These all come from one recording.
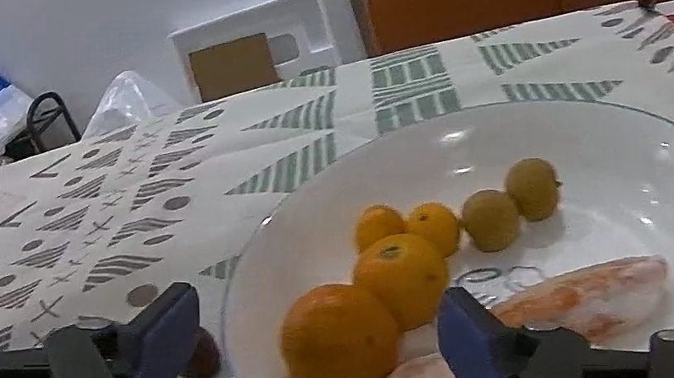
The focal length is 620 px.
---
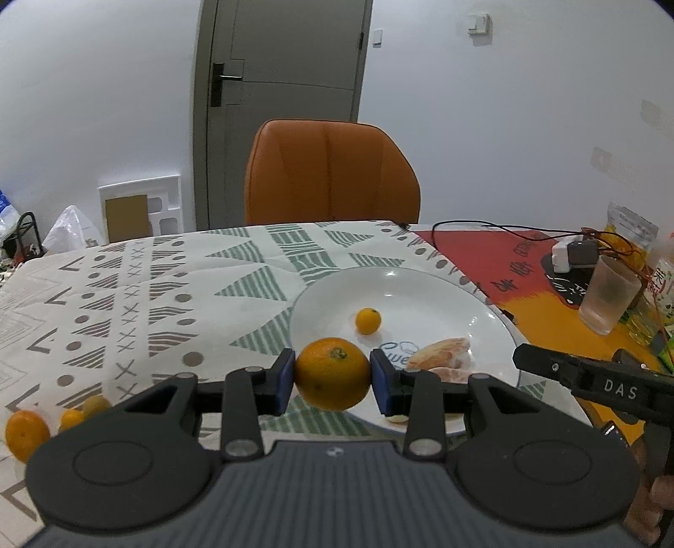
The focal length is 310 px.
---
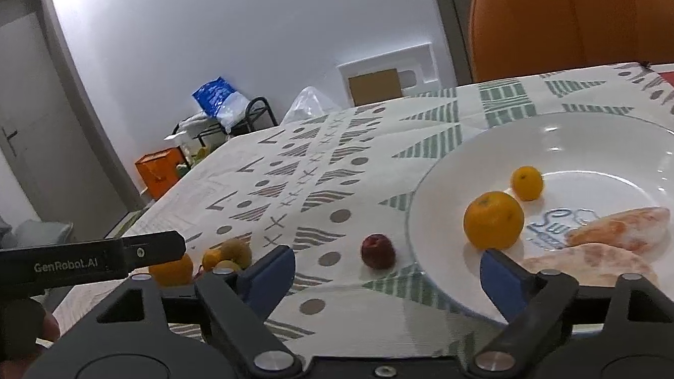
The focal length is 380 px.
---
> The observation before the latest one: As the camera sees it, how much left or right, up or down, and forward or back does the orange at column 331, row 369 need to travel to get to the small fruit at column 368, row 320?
3.3 centimeters to the right, 0.1 centimeters up, 16.2 centimeters forward
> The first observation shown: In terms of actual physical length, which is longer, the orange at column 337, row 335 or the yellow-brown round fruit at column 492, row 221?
the orange
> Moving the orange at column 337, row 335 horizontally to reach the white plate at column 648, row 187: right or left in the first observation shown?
right
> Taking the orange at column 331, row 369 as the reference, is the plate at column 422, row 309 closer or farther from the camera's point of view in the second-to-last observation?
farther
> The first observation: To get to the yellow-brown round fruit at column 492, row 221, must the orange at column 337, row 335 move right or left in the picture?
right
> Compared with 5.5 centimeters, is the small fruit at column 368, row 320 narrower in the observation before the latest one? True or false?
true
